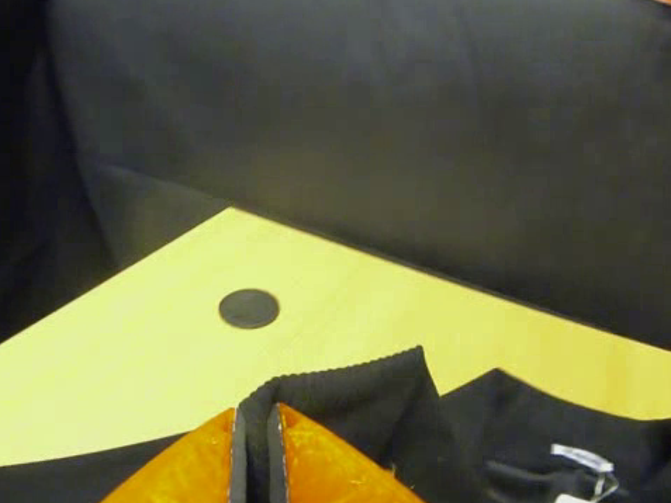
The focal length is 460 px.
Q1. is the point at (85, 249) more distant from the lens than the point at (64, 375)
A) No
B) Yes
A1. B) Yes

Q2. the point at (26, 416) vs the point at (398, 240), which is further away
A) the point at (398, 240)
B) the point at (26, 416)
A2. A) the point at (398, 240)

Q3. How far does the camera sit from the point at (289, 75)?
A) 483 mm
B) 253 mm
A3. A) 483 mm

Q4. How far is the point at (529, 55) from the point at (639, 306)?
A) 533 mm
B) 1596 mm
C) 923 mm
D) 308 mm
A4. D) 308 mm

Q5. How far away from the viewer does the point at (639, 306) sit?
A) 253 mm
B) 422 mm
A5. B) 422 mm

